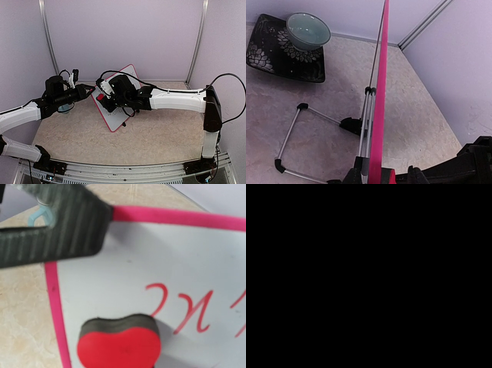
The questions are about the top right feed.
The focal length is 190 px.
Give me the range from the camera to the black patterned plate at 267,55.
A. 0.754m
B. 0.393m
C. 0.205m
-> B
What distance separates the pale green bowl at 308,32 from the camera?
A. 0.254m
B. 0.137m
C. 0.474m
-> C
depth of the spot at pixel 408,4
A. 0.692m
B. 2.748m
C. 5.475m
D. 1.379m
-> A
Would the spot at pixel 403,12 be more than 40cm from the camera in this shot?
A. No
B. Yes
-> B
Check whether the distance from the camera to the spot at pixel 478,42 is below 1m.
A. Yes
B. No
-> A
